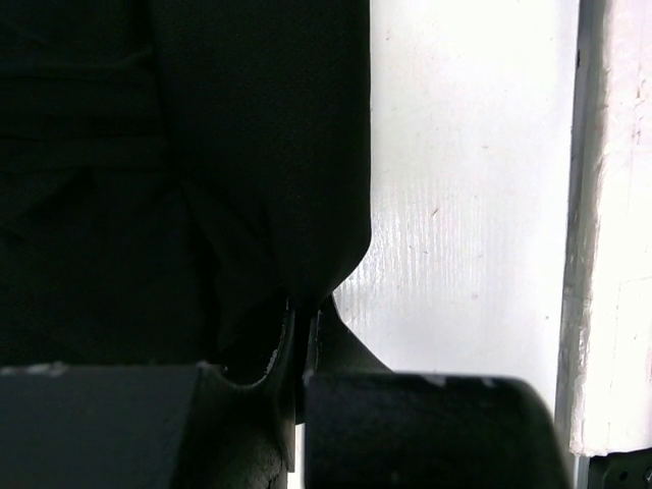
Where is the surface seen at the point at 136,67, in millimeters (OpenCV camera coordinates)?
(-66, -63, 139)

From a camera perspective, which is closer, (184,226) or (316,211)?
(316,211)

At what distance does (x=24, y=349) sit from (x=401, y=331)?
0.160 m

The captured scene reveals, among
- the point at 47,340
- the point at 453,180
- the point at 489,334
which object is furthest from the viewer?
the point at 489,334

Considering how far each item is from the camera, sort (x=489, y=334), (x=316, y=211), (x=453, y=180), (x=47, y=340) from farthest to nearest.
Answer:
(x=489, y=334) → (x=453, y=180) → (x=47, y=340) → (x=316, y=211)

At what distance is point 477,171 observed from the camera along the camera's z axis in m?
0.190

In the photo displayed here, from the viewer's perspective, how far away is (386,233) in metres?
0.185

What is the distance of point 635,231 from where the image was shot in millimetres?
213

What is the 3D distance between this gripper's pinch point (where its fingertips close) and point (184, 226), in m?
0.056

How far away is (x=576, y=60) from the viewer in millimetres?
191

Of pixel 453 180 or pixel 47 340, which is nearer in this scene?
pixel 47 340

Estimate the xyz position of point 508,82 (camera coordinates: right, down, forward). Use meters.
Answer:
(0.086, -0.077, 0.185)

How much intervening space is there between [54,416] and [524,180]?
0.210m

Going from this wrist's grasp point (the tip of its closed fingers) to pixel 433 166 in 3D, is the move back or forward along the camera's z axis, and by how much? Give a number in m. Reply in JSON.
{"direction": "forward", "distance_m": 0.035}

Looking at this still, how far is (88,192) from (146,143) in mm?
28

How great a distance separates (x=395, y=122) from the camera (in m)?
0.176

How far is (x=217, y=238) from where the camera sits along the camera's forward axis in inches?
5.98

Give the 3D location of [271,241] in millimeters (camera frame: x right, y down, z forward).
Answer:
(-18, -2, 134)

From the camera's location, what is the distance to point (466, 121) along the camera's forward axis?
18.4 cm

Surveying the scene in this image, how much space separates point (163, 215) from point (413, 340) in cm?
13.0

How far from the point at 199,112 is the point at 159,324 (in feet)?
0.279

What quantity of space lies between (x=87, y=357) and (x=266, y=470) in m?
0.126

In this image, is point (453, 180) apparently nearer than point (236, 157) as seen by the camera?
No

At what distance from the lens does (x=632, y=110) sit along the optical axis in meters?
0.199

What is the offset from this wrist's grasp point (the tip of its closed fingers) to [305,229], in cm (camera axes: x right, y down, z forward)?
(0.0, -2.3, -2.2)

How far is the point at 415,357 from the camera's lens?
201 mm

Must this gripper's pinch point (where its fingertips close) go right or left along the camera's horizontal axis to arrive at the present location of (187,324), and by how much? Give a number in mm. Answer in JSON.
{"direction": "left", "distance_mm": 50}
